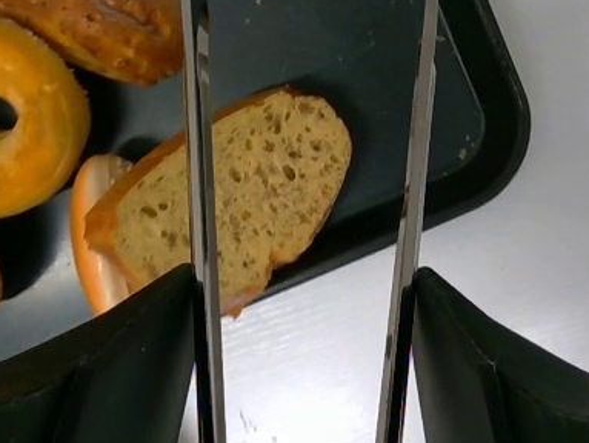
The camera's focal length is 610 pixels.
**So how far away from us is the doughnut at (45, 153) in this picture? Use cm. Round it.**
About 26 centimetres

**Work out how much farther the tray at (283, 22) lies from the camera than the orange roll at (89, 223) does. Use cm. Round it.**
About 4 centimetres

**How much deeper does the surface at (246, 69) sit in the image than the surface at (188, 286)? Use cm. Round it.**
About 14 centimetres

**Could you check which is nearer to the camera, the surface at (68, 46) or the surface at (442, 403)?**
The surface at (442, 403)

